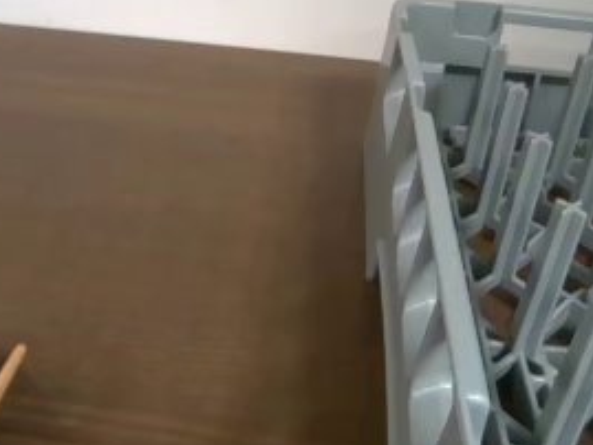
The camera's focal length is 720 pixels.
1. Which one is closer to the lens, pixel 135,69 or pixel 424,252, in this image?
pixel 424,252
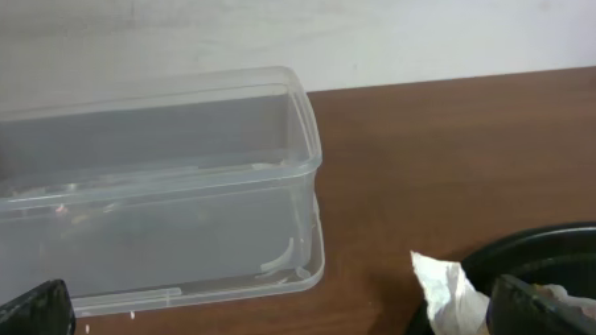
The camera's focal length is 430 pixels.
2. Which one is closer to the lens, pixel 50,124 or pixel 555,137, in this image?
pixel 50,124
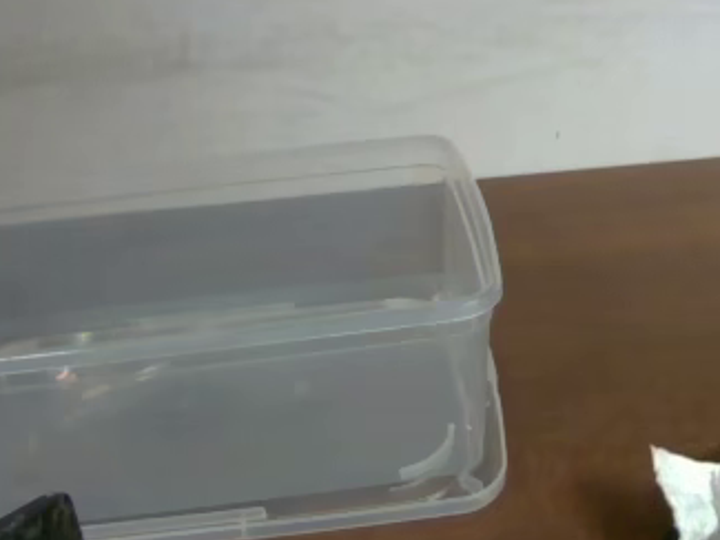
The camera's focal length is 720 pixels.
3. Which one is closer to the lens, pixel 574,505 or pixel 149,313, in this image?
pixel 574,505
